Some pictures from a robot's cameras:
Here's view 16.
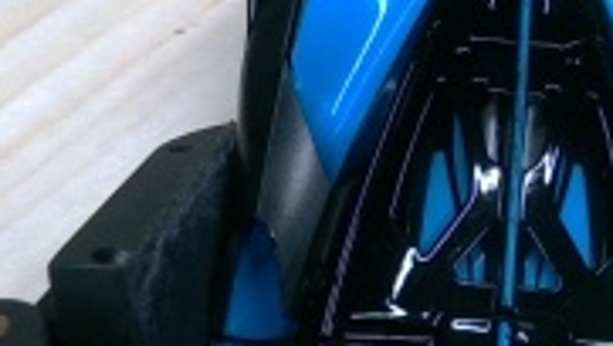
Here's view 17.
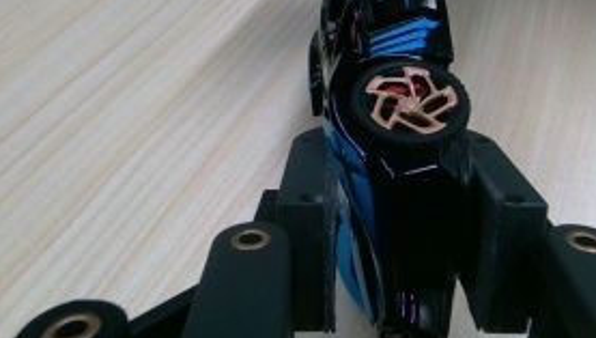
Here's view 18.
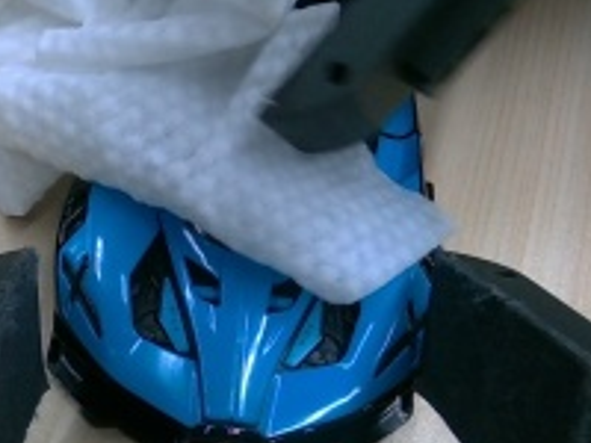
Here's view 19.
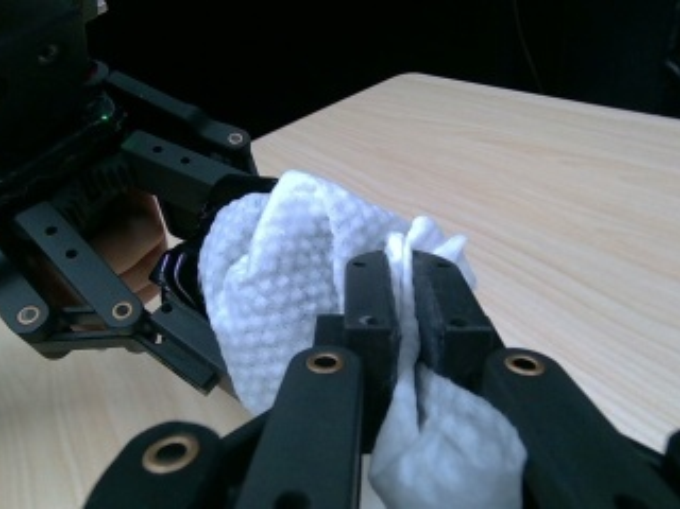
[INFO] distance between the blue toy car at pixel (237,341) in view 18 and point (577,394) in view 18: 4 cm
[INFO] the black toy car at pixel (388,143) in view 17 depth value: 7 cm
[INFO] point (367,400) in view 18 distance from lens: 10 cm
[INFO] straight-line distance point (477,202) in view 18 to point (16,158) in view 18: 10 cm
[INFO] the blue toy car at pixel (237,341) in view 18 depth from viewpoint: 9 cm
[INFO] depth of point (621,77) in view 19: 141 cm
